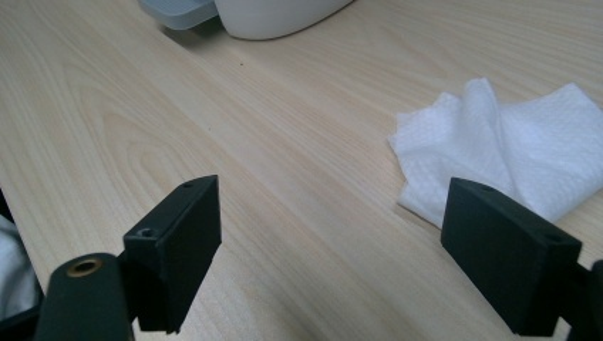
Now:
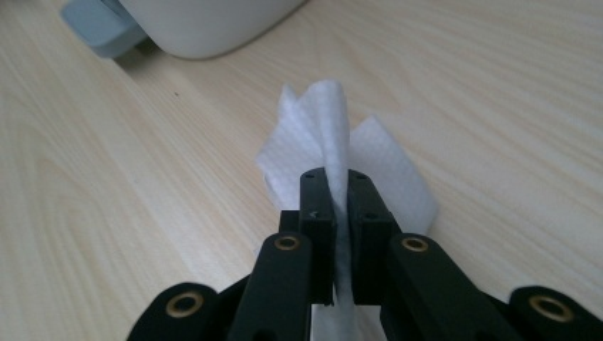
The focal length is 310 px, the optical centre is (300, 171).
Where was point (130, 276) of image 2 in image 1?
hidden
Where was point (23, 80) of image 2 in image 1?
[82, 53]
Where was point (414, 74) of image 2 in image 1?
[453, 52]
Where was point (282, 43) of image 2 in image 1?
[335, 30]
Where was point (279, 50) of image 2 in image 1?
[333, 35]
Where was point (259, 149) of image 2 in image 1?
[328, 103]
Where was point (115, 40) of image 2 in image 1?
[193, 12]
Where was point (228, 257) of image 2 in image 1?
[311, 184]
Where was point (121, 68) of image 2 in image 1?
[181, 46]
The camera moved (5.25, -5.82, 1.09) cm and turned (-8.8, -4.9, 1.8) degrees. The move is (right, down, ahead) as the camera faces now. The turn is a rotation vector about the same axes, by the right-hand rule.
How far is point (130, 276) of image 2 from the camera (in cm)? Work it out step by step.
In image 1: hidden, so can't triangulate
Depth by eye ≈ 14.9 cm
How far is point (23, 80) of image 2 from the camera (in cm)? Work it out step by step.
In image 1: (82, 53)
Lens distortion: small
With the camera's turn undone = (82, 53) rotated by (8.8, 4.9, -1.8) degrees = (102, 10)
Shift in x = 102 − 23 = 79 px
Pixels from centre = 102 − 300 = -198 px
Depth = (focal length × move right − pixels from centre × move ahead) / shift = (310 × 5.25 − (-198) × 1.09) / 79 = (1627.5 − (-215.82)) / 79 = 1843.32 / 79 = 23.3 cm
